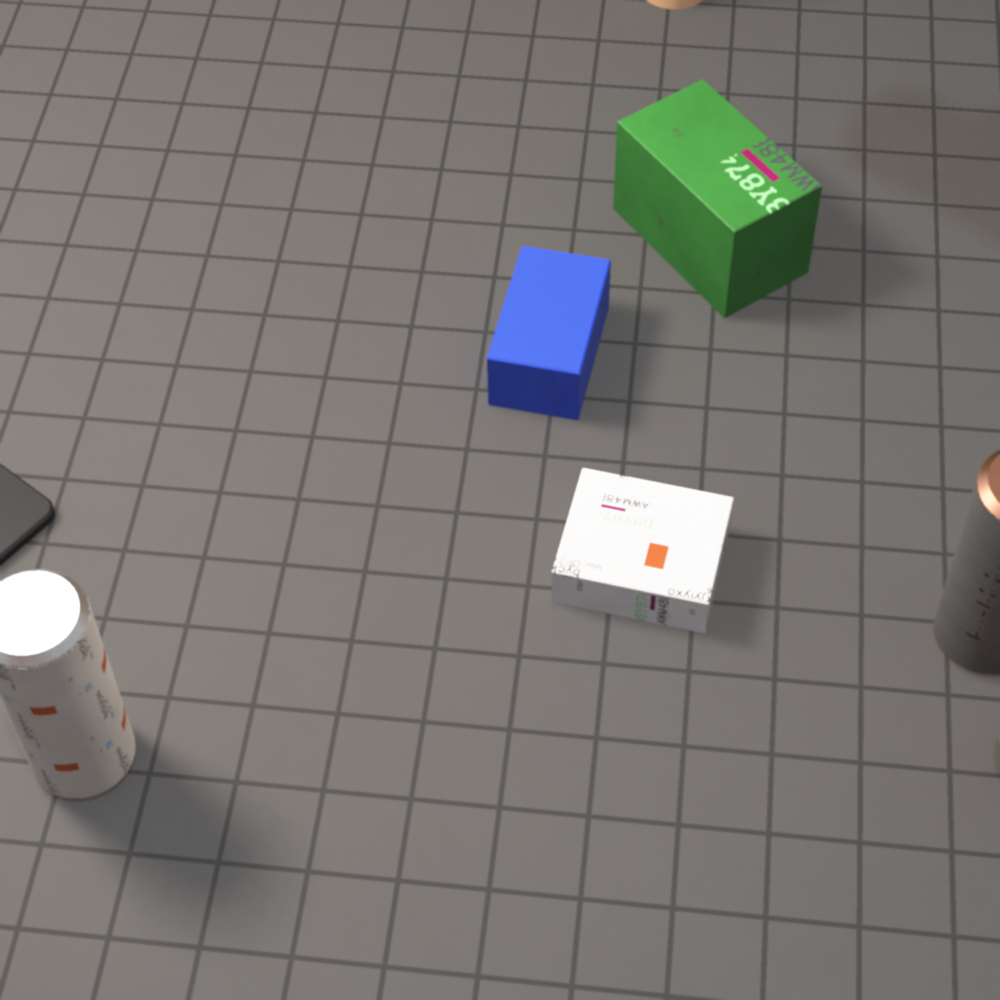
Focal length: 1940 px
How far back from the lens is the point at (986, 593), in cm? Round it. 95 cm
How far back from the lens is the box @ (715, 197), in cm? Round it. 111 cm
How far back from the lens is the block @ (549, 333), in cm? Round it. 109 cm
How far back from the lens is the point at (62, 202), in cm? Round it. 122 cm
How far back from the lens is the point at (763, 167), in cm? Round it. 113 cm
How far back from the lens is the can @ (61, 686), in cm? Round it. 89 cm
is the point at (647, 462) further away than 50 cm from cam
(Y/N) Y
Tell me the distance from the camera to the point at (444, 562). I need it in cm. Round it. 105 cm
